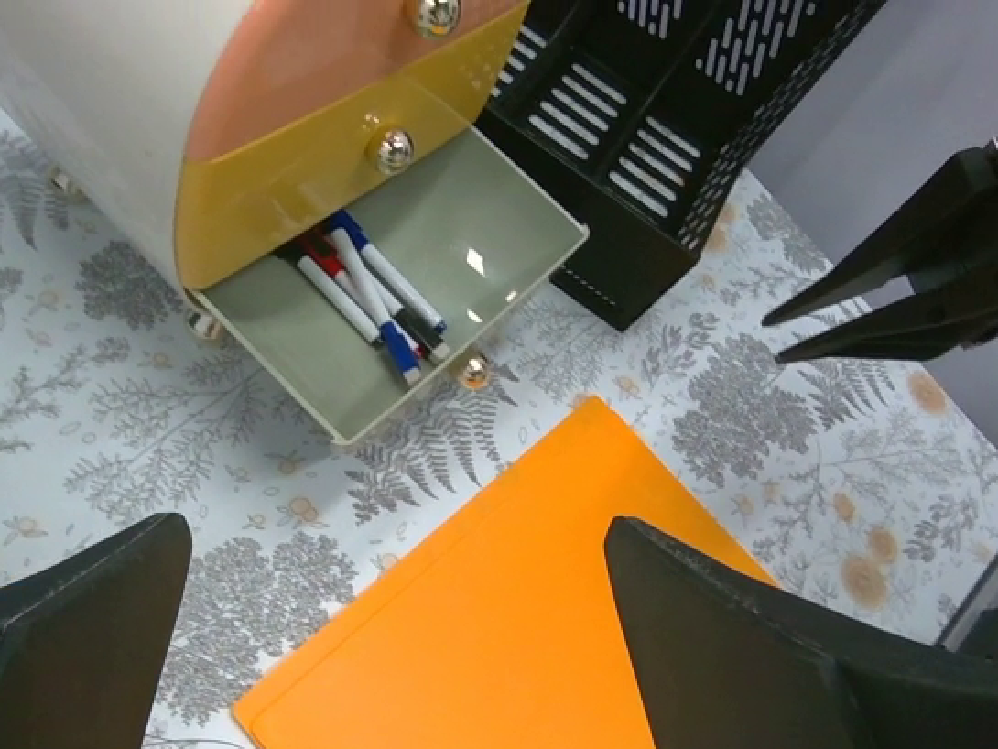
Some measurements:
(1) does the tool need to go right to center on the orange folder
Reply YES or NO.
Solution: YES
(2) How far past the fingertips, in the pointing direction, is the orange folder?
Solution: 4.7 cm
